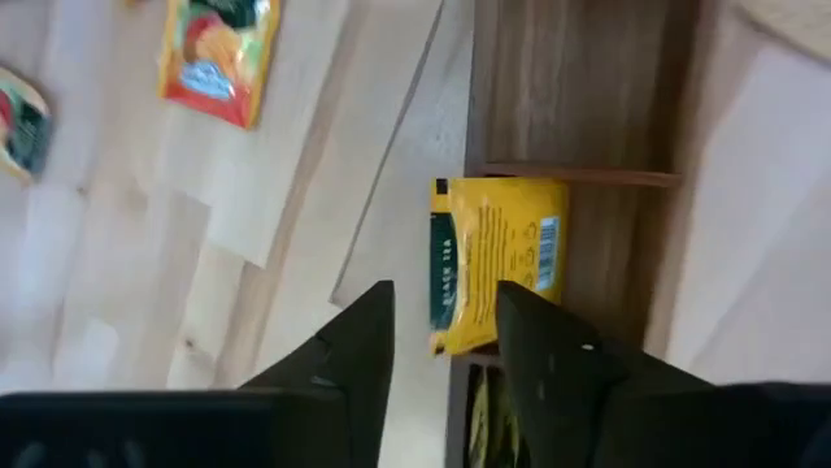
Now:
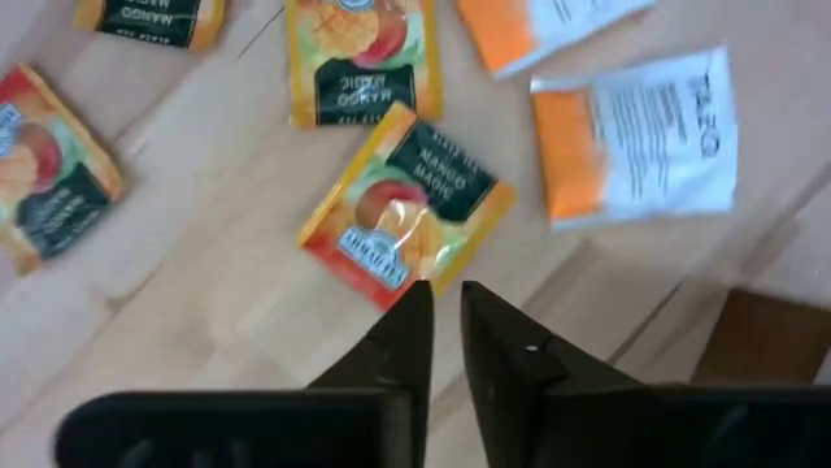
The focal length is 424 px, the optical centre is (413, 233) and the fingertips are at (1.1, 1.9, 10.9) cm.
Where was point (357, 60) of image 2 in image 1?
out of view
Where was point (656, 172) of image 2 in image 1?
out of view
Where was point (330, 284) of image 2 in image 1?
[193, 117]
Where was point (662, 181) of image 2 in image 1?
out of view
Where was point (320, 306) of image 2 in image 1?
[192, 137]
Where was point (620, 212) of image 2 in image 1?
out of view
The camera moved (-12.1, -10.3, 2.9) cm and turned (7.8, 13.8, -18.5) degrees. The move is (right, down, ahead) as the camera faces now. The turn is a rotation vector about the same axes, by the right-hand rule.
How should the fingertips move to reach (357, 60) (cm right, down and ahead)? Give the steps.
In image 1: out of view, so can't triangulate
Estimated depth ≈ 18.1 cm
Right of the camera = (x - centre x) × depth / focal length = (357 - 413) × 18.1 / 424 = -2.4 cm
Down from the camera = (y - centre y) × depth / focal length = (60 - 233) × 18.1 / 424 = -7.4 cm
From the fingertips = (right, down, depth) - fingertips = (-2.4, -7.4, 18.1) - (1.1, 1.9, 10.9) = (-3.5, -9.3, 7.2) cm
Between the fingers? no
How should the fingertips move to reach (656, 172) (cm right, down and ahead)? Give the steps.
In image 1: out of view, so can't triangulate
Estimated depth ≈ 17.4 cm
Right of the camera = (x - centre x) × depth / focal length = (656 - 413) × 17.4 / 424 = 10.0 cm
Down from the camera = (y - centre y) × depth / focal length = (172 - 233) × 17.4 / 424 = -2.5 cm
From the fingertips = (right, down, depth) - fingertips = (10.0, -2.5, 17.4) - (1.1, 1.9, 10.9) = (8.9, -4.4, 6.5) cm
Between the fingers? no
